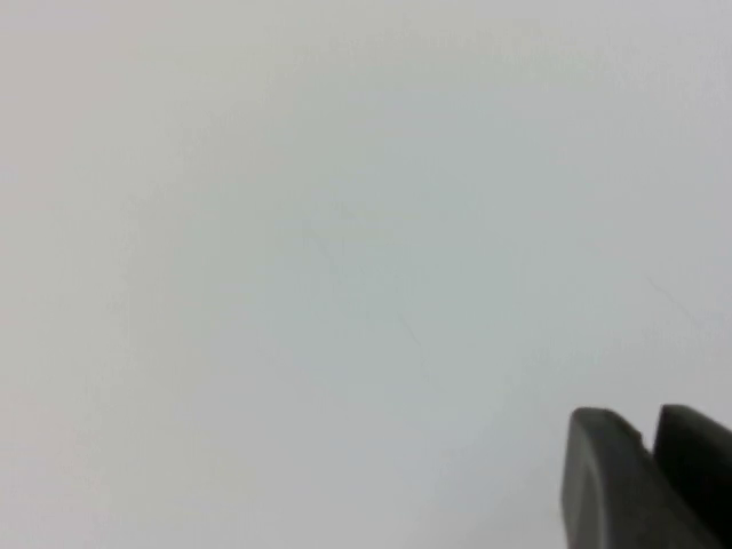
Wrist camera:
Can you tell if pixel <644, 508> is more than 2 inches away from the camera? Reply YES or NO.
YES
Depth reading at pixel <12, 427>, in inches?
Somewhere near 12.3 inches.
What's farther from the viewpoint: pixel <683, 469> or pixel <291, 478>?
Pixel <291, 478>, by depth.
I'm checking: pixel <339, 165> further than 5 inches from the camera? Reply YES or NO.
YES
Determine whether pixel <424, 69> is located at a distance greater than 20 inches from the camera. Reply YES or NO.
NO
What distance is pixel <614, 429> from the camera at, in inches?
It's roughly 4.1 inches from the lens.
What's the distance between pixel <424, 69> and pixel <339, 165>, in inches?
roughly 2.5 inches
